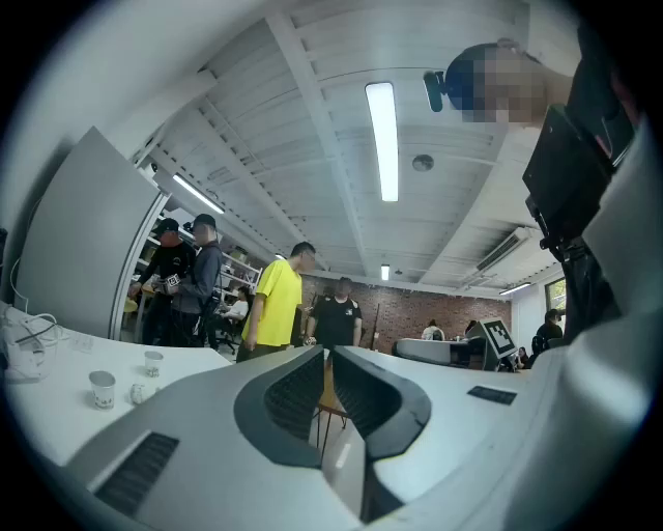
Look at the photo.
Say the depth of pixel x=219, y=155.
1.62 metres from the camera.
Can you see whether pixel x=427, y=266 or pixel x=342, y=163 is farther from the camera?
My answer is pixel x=427, y=266.
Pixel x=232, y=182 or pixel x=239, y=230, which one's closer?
That would be pixel x=232, y=182.
